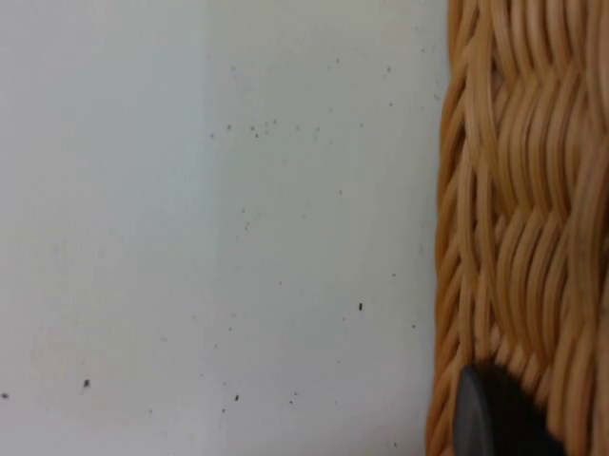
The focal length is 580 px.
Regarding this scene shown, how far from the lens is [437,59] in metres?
0.139

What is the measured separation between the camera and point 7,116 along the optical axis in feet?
0.336

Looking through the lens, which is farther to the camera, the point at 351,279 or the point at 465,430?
the point at 351,279

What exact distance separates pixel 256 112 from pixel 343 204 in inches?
1.17

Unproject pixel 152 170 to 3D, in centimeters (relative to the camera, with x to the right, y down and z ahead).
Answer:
(-3.1, -1.3, 11.5)

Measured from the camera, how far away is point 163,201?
117 millimetres

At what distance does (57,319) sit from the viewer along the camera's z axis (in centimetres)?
11.1

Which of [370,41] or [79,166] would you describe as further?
[370,41]

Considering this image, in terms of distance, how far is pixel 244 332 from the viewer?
128 mm

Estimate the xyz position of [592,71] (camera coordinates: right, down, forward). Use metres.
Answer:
(0.039, -0.023, 0.081)

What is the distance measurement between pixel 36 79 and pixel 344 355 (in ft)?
0.287

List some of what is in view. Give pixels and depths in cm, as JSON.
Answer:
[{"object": "basket", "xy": [519, 190], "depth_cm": 8.6}]

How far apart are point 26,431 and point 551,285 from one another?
97 millimetres

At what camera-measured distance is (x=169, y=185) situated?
11.7 cm

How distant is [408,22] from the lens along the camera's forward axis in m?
0.136

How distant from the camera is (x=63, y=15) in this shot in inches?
4.10

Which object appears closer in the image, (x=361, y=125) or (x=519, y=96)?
(x=519, y=96)

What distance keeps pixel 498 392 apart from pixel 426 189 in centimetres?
5.6
